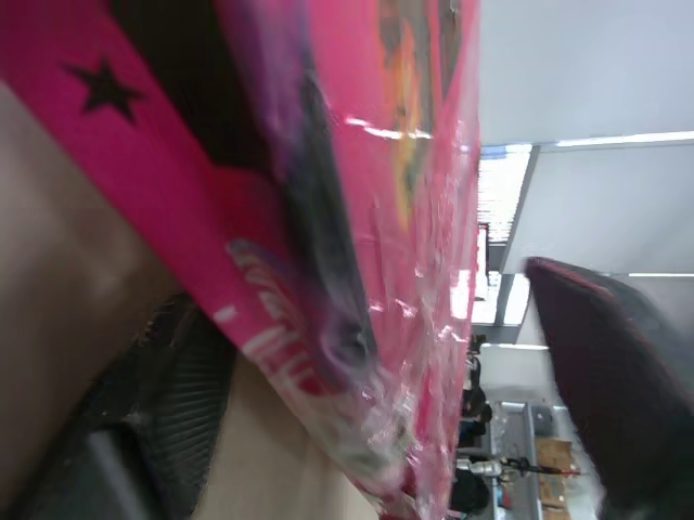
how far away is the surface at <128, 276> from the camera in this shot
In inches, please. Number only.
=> 2.9
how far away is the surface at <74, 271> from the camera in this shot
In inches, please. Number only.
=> 2.5
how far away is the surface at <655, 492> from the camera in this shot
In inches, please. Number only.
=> 2.4
